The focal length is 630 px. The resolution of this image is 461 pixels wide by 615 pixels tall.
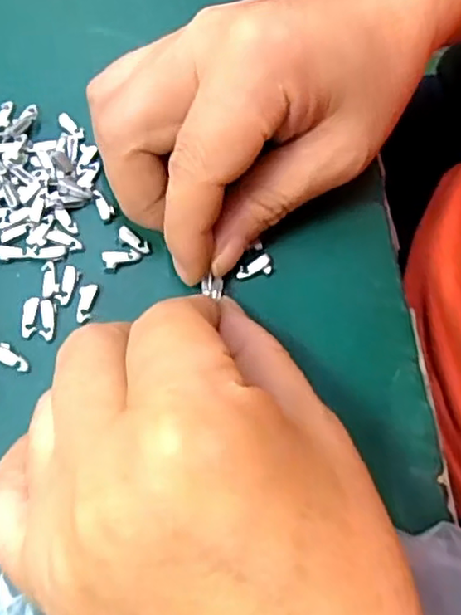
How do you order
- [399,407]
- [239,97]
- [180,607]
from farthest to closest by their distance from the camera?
[399,407], [239,97], [180,607]

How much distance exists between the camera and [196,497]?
0.13 meters

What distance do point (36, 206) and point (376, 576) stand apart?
0.482 feet

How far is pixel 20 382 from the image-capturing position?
201 mm

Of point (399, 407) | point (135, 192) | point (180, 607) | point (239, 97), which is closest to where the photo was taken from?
point (180, 607)

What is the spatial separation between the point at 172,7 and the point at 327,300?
0.463 feet

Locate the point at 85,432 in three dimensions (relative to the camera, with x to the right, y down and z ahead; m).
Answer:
(-0.032, 0.026, 0.147)

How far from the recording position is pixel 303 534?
0.14m

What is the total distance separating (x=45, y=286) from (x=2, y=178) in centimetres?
4.3

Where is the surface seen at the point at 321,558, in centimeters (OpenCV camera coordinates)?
(1.7, 4.5, 13.5)

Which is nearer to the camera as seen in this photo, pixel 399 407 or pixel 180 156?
pixel 180 156

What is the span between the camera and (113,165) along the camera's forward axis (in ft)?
0.61

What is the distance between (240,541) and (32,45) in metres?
0.20

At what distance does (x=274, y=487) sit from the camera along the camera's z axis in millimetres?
135

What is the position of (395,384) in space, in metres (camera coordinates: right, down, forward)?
(0.052, 0.022, 0.215)

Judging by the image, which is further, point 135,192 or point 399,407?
point 399,407

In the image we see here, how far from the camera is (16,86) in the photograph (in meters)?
0.23

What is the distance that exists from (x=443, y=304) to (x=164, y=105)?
0.497 ft

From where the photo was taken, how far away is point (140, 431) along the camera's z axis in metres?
0.13

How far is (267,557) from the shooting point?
0.13 metres

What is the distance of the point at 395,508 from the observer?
20.1cm

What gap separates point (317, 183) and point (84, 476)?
0.11 metres
